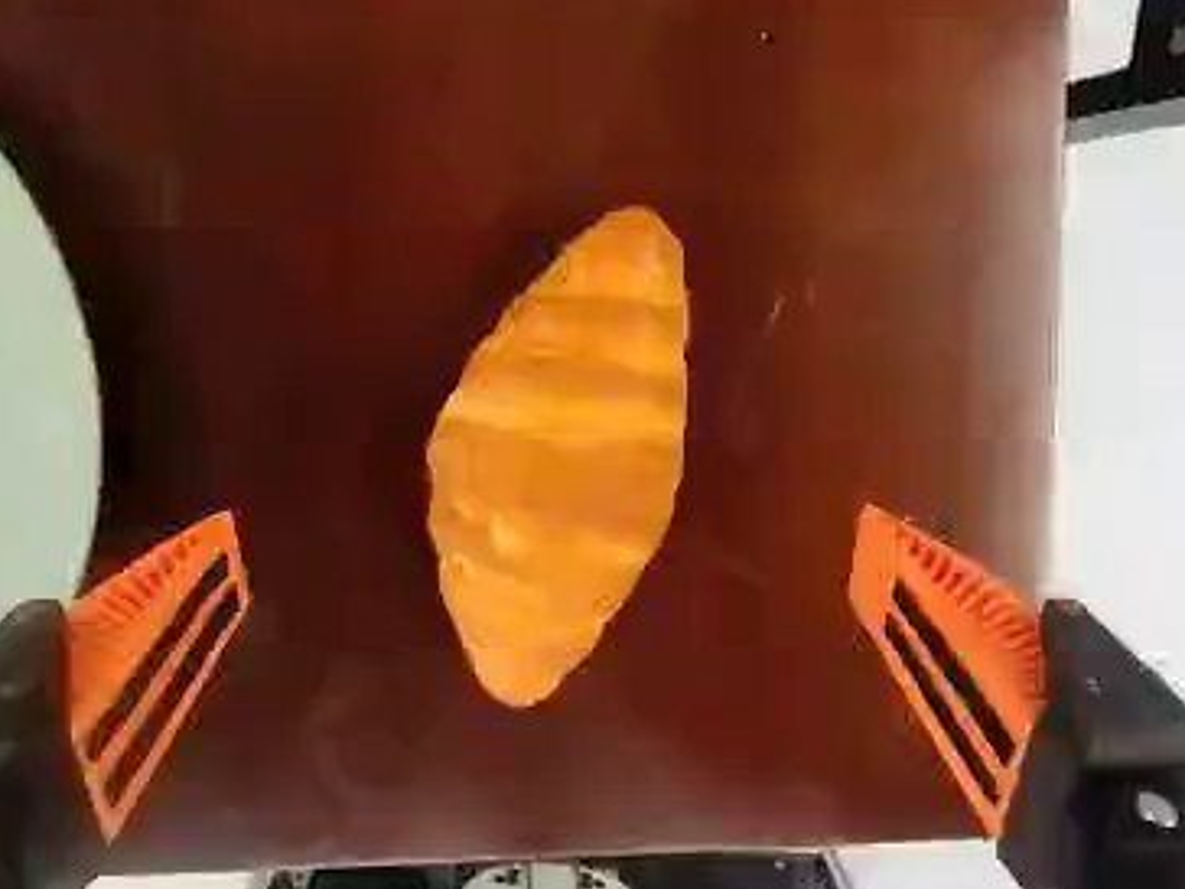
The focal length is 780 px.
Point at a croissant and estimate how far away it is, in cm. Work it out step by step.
Position in the image: (555, 451)
Edge pixels: (556, 262), (556, 688)
Apparent size = 688 - 262 = 426 px
Actual size ≈ 11.4 cm
Distance from the camera = focal length * actual size / apparent size = 780 * 11.4 / 426 = 20.9 cm
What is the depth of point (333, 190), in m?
0.224
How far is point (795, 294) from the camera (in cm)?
22.6
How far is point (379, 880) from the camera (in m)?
0.731
